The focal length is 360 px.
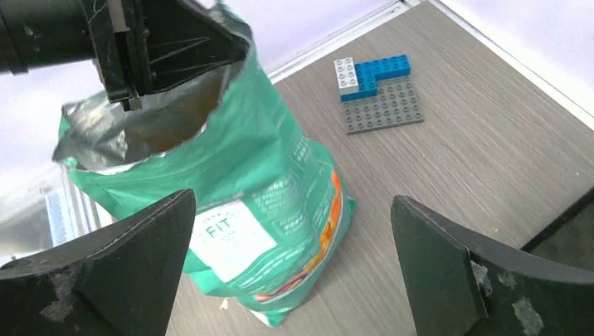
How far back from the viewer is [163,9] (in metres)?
0.20

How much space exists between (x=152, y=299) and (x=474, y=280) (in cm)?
9.1

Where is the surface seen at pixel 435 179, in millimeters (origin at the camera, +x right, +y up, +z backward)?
(210, -17, -546)

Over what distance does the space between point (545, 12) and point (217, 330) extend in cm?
67.4

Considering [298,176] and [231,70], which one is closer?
[231,70]

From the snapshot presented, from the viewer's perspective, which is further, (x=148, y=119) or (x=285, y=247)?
(x=285, y=247)

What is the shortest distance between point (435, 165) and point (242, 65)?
0.40 m

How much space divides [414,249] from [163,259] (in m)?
0.08

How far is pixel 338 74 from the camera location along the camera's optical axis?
612mm

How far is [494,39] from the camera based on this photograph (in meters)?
0.64

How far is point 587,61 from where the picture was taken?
515 mm

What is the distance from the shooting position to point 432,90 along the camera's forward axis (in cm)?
61.7

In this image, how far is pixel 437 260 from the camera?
102 millimetres

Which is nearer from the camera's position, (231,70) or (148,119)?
(148,119)

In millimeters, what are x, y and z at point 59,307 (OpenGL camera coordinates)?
(-45, -26, -67)

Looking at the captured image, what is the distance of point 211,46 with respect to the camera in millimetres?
237

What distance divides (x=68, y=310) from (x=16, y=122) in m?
0.68

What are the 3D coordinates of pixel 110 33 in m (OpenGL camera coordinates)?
(-0.092, 0.066, -0.174)

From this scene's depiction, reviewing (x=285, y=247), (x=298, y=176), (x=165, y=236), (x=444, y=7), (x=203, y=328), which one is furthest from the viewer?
(x=444, y=7)

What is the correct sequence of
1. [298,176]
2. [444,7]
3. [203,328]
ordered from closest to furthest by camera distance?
[298,176] → [203,328] → [444,7]

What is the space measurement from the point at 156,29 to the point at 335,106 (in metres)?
0.46

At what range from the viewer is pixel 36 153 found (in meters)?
0.66

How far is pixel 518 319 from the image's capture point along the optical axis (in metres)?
0.07
